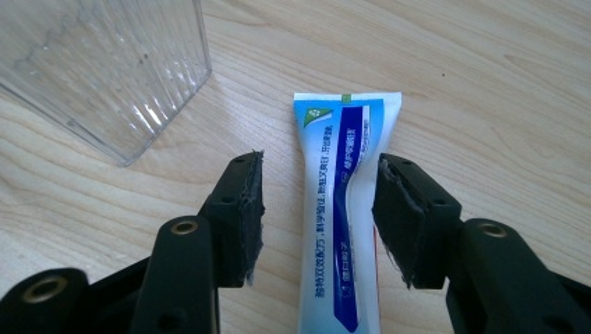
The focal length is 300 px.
does the table at column 488, row 84 exceed 40 cm in distance from the camera
No.
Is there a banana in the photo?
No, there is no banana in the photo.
Which has the larger depth value, the surface at column 82, row 41 or the surface at column 370, row 52?
The surface at column 370, row 52.
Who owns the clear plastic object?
The photo can't show who owns the clear plastic object.
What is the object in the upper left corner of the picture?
A clear plastic container
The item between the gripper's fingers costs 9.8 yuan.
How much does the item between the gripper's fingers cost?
The item between the gripper's fingers costs 9.8 yuan.
By what amount is the surface at column 565, row 146 deeper than the surface at column 290, row 272? Report lengths in cm.
About 3.8 cm.
Depth estimate for the tube at column 344, row 209, please. Report lengths in cm.
About 13.1 cm.
